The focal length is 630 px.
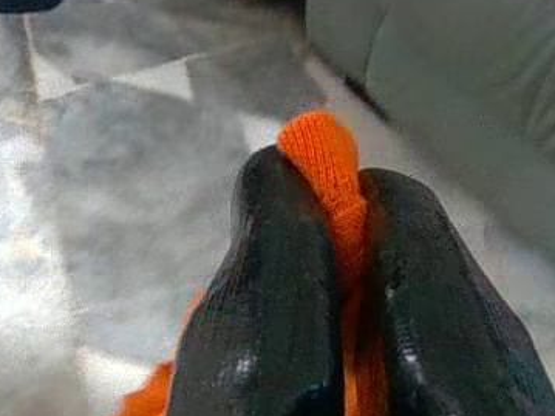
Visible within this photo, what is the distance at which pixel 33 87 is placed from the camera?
1002mm

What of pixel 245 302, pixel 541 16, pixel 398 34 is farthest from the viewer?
pixel 398 34

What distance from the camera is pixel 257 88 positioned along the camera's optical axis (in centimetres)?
108.8

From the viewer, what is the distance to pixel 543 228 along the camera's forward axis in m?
0.906

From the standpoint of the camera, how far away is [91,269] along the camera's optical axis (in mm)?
848

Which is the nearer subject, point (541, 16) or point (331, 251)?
point (331, 251)

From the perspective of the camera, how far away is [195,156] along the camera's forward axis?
97.9cm

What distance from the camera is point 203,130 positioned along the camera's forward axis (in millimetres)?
1012

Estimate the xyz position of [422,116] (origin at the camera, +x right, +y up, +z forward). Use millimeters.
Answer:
(224, 141, 956)

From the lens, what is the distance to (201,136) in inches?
39.59

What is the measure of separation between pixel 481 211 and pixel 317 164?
3.261 feet

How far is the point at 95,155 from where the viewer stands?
3.110 ft

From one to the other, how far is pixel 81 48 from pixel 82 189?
0.982 ft

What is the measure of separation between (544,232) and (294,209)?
3.016 feet

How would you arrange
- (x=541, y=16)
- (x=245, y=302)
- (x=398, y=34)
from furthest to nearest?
1. (x=398, y=34)
2. (x=541, y=16)
3. (x=245, y=302)

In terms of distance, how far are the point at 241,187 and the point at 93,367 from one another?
0.759m

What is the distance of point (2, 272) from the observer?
825 millimetres

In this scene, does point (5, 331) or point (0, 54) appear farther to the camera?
point (0, 54)

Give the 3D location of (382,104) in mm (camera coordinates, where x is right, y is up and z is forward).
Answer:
(173, 171, 1023)

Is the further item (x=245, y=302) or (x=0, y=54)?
(x=0, y=54)

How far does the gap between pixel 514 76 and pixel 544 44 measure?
0.217 ft

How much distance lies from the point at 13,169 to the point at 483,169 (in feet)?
2.251

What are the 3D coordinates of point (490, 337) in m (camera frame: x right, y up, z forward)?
(0.021, -0.013, 0.063)
